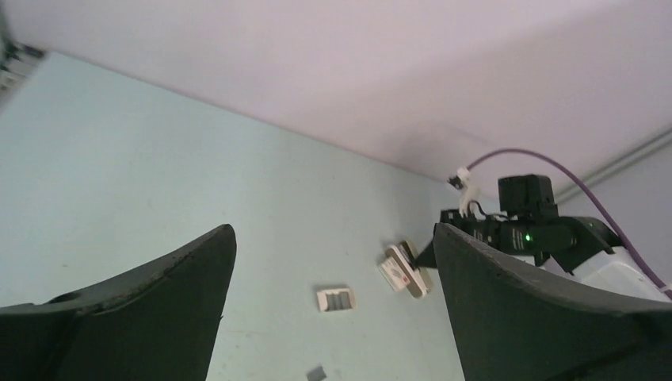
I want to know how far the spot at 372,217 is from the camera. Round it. Roughly 0.67 m from the viewpoint.
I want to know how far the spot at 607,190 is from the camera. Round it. Roughly 0.82 m from the viewpoint.
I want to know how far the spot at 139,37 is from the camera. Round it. Roughly 0.53 m from the viewpoint.
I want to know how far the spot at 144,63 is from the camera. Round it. Roughly 0.56 m from the viewpoint.
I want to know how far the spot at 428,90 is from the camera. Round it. Roughly 0.62 m from the viewpoint.
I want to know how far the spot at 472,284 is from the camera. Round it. Roughly 0.11 m from the viewpoint.
